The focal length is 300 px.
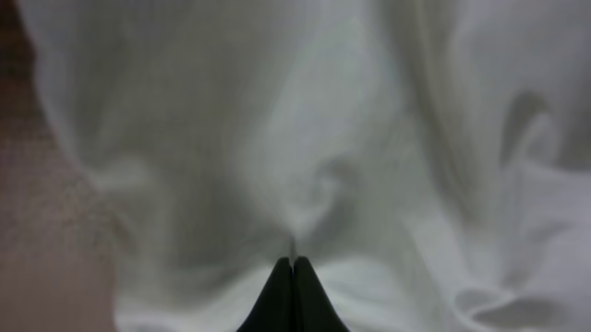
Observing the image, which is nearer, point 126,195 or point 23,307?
point 126,195

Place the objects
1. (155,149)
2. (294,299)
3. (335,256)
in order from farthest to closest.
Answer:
1. (335,256)
2. (155,149)
3. (294,299)

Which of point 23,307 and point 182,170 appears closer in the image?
point 182,170

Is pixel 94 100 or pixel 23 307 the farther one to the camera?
pixel 23 307

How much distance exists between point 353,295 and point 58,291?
11.8 cm

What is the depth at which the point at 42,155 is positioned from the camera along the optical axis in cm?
8.7

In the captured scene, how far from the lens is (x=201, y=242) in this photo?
0.107 meters

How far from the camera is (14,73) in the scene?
7.5 centimetres

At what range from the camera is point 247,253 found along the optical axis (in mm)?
110

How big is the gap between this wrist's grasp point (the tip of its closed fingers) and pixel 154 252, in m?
0.052

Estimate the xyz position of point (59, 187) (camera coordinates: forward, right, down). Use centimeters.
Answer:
(9.3, -7.4, 0.6)

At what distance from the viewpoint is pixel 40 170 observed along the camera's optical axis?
0.293 ft

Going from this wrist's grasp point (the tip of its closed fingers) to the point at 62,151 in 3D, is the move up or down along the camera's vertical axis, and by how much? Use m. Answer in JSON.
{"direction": "up", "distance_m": 0.038}

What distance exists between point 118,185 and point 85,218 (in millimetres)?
19

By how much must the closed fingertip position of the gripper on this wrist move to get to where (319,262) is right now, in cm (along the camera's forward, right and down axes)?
(1.9, 0.9, 0.3)

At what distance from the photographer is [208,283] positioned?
0.117 meters

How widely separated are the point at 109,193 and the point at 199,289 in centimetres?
5.1

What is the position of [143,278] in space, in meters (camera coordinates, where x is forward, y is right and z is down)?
(0.114, -0.059, 0.043)

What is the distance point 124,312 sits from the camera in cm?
12.4

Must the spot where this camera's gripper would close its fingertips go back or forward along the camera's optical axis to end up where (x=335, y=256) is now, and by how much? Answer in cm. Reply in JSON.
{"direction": "forward", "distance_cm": 1.8}

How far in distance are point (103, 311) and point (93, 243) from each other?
0.039 m

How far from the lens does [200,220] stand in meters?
0.103

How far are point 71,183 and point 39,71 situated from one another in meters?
0.034

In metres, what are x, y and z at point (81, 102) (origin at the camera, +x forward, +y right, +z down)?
(0.081, -0.059, -0.018)

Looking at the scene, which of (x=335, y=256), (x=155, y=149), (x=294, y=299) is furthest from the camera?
(x=335, y=256)

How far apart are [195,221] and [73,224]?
0.134 feet

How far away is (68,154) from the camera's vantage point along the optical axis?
0.088 metres
